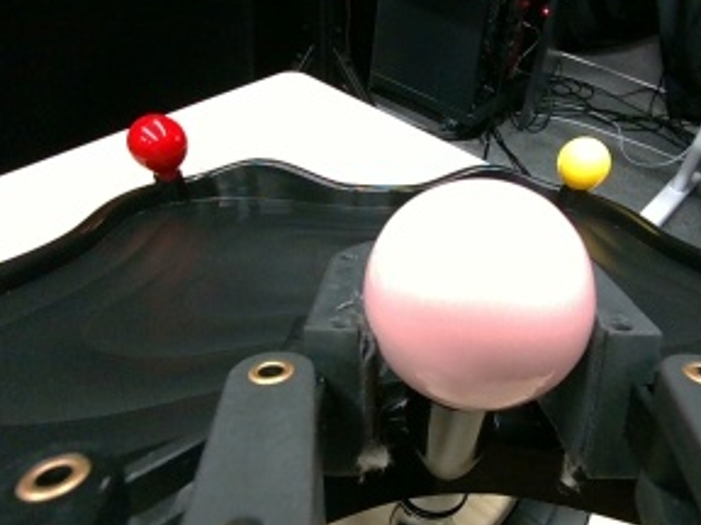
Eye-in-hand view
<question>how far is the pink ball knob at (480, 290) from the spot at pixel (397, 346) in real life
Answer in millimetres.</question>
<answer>around 14mm</answer>
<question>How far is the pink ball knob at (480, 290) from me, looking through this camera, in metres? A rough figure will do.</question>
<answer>around 0.07m</answer>
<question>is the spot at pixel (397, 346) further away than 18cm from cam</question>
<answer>no</answer>
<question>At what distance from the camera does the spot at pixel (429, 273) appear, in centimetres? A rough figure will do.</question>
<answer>around 7cm</answer>
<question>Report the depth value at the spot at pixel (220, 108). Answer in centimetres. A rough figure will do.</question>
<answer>around 62cm</answer>
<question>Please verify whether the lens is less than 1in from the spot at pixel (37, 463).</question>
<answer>no</answer>
